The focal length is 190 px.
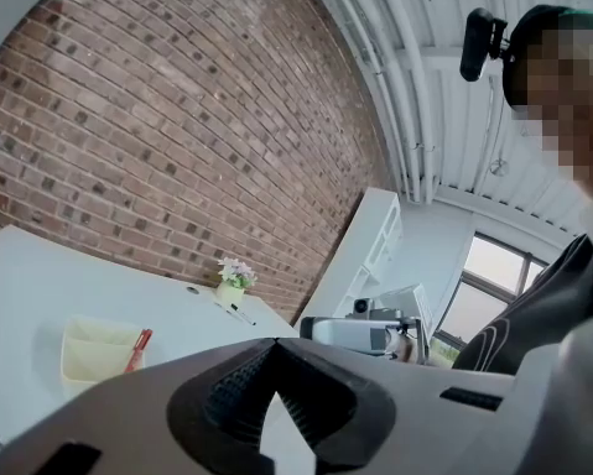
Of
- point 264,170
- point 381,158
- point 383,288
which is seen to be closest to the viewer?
point 264,170

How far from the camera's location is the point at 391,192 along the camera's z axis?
1448mm

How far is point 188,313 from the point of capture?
20.60 inches

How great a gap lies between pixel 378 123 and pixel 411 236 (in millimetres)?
1502

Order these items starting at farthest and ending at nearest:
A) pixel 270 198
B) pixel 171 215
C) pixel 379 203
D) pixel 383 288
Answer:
pixel 383 288 → pixel 379 203 → pixel 270 198 → pixel 171 215

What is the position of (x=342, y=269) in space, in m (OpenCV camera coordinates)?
(0.358, 0.244, 1.431)

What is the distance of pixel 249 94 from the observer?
0.676 metres

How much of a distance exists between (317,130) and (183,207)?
85.4 centimetres

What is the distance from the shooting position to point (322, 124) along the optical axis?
103.9cm

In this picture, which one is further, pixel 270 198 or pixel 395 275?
pixel 395 275

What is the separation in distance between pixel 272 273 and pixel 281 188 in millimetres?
524

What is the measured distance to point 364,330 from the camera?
0.147 metres

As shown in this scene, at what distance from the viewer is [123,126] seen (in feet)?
1.329

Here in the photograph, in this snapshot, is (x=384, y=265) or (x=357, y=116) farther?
(x=384, y=265)

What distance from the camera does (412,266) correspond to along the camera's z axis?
7.110 feet

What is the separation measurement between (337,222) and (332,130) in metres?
0.685

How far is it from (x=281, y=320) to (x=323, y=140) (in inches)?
42.28

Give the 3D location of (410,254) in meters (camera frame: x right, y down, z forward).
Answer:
(1.469, 0.205, 2.234)

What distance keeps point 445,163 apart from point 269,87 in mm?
2358

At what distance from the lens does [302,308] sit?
1576 millimetres

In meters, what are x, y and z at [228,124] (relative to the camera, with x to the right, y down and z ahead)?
(-0.267, -0.464, 0.665)

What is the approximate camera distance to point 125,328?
0.212 m

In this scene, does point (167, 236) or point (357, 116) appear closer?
point (167, 236)
